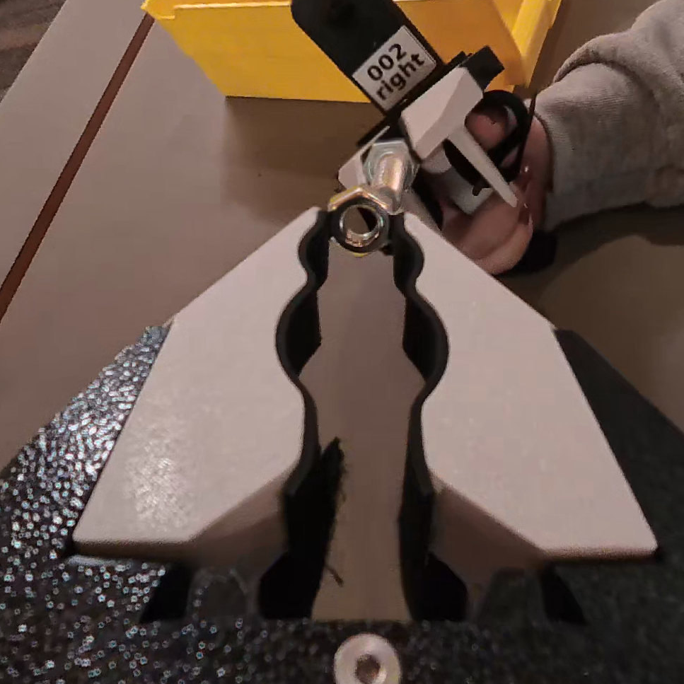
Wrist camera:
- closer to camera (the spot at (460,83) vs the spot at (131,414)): spot at (131,414)
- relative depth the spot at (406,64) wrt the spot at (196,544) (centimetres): 23
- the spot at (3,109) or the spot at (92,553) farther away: spot at (3,109)
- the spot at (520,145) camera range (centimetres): 24
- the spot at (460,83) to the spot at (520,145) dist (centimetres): 6
